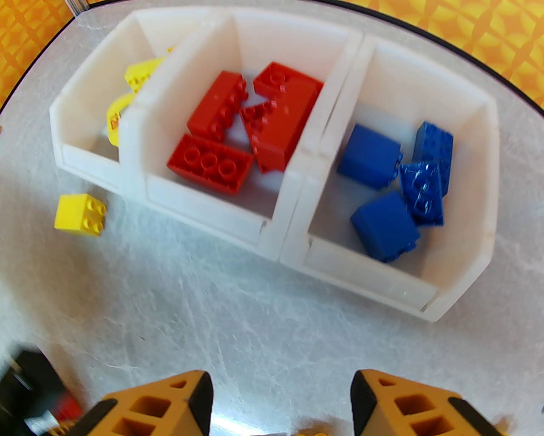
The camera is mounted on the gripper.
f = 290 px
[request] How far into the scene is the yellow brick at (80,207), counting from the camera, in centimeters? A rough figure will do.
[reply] About 20 cm from the camera.
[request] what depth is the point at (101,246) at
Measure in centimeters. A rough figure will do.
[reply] It's roughly 22 cm from the lens.
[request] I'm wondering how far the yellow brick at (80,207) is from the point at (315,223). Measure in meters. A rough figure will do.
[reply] That's roughly 0.20 m.
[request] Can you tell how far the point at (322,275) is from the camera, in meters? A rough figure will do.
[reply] 0.18 m.
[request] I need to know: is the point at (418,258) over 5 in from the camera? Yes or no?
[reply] Yes.
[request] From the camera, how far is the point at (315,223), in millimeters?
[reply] About 214 mm.
